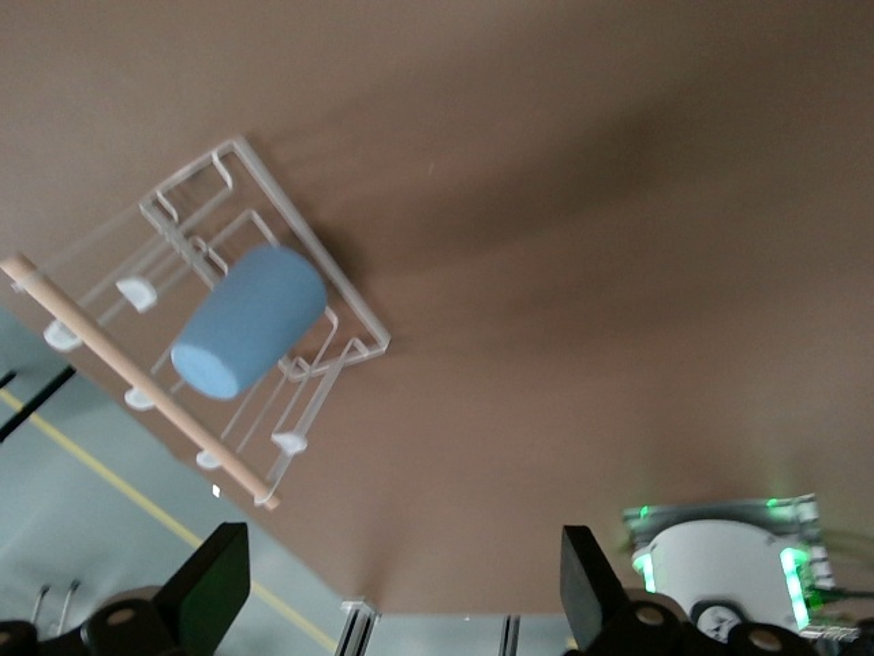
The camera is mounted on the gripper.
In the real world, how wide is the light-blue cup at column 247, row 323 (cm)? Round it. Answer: Somewhere near 7 cm.
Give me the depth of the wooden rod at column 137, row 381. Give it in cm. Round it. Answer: 36 cm, roughly.
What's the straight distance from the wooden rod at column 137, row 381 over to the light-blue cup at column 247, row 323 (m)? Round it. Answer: Looks like 0.08 m.
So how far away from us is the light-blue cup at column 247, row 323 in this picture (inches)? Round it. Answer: I'd estimate 15 in.
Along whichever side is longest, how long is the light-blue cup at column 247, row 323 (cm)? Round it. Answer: Around 12 cm, longest side.
